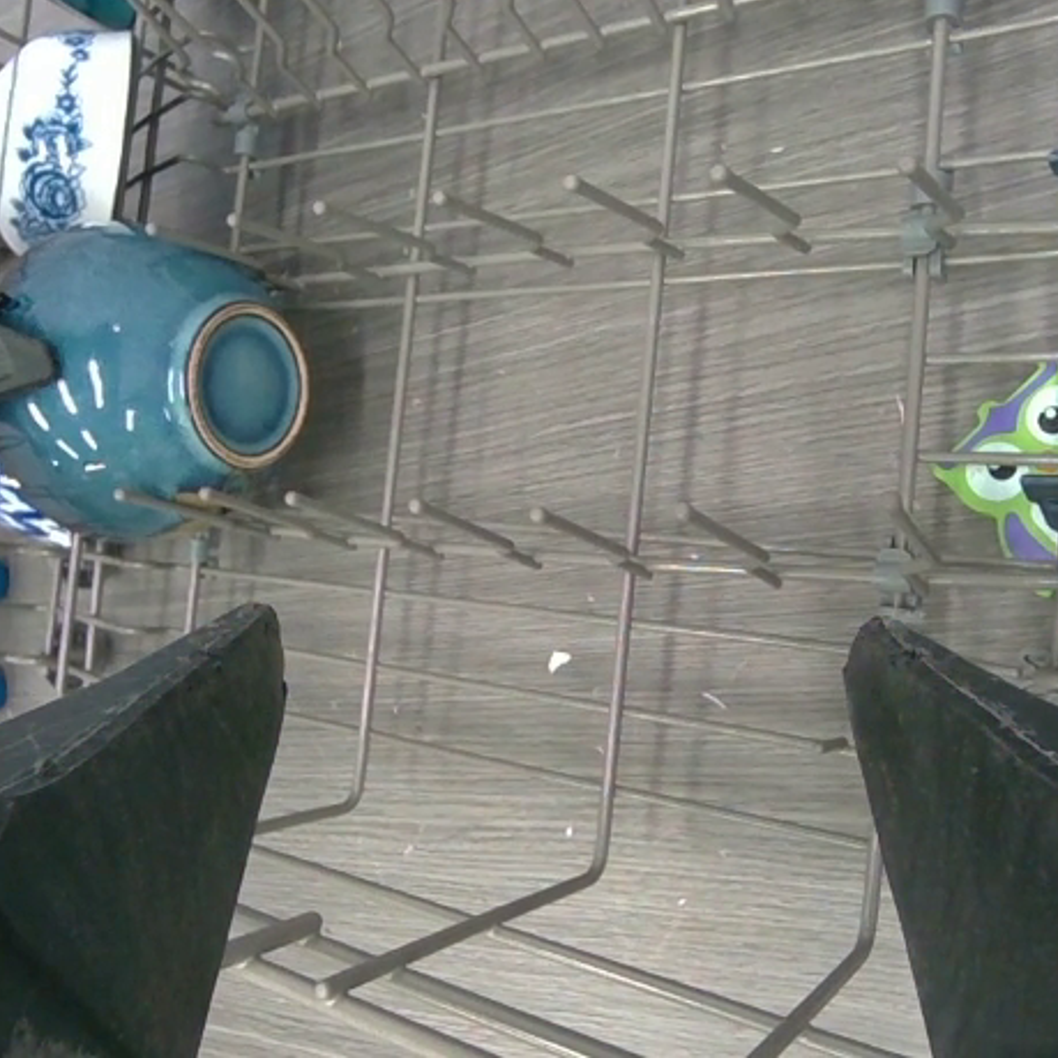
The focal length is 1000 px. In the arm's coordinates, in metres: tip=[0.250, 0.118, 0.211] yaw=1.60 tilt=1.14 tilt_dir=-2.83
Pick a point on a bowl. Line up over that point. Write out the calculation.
Bowl: pixel (54, 100)
Going straight down, the gripper lands at: (900, 673)
Offset right in the picture: about -0.289 m
Offset up in the picture: about 0.230 m
Picture right, in the arm's axes = (cos(yaw), sin(yaw)) = (cos(1.60), sin(1.60)) = (-0.029, 1.000)
Picture up, in the arm's axes = (-sin(yaw), cos(yaw)) = (-1.000, -0.029)
Move = offset right * picture right + offset up * picture up = -0.289 * (-0.029, 1.000) + 0.230 * (-1.000, -0.029) = (-0.222, -0.296) m
Target = tip + move = (0.250, 0.118) + (-0.222, -0.296) = (0.028, -0.178) m
Distance to move = sqrt((-0.222)^2 + (-0.296)^2) = 0.370 m
Lined up before moving (within 0.02 m)? 0.370 >= 0.02, so no
